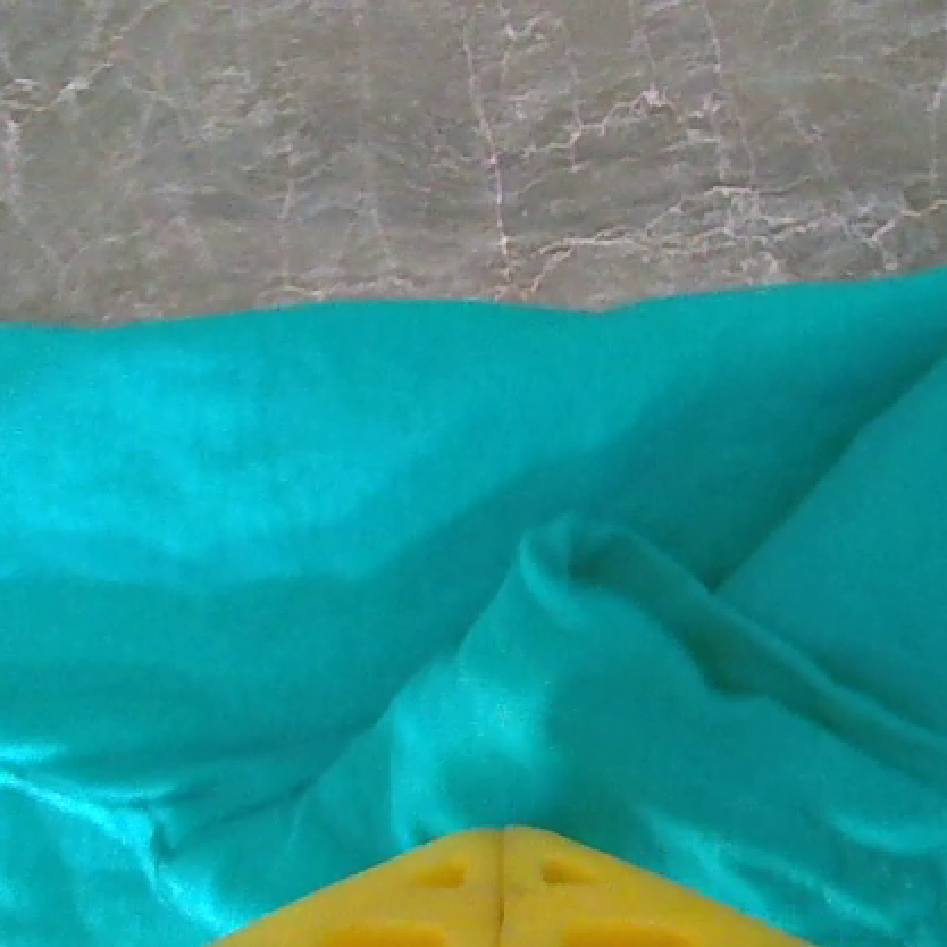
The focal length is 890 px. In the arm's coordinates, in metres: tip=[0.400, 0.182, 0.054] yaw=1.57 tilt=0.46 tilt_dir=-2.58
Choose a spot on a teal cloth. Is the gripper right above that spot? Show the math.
Teal cloth: at (805, 600)
Spot straight below the gripper: (531, 831)
Error right in the picture ≈ 0.031 m
Error up in the picture ≈ 0.027 m
Picture right, in the arm's axes = (cos(yaw), sin(yaw)) = (cos(1.57), sin(1.57)) = (0.001, 1.000)
Picture up, in the arm's axes = (-sin(yaw), cos(yaw)) = (-1.000, 0.001)
Move = error right × picture right + error up × picture up = 0.031 × (0.001, 1.000) + 0.027 × (-1.000, 0.001) = (-0.027, 0.031) m
Target = tip + move = (0.400, 0.182) + (-0.027, 0.031) = (0.373, 0.213) m
Distance to move = √((-0.027)² + 0.031²) = 0.041 m
Lined up (within 0.02 m)? 0.041 ≥ 0.02, so no
